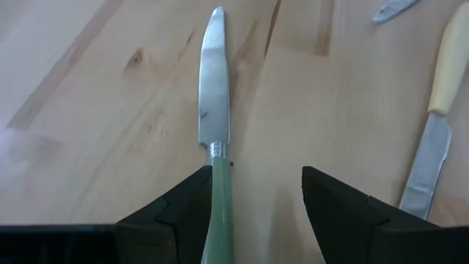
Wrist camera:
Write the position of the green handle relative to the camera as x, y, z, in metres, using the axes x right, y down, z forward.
[-0.007, 0.049, 0.113]
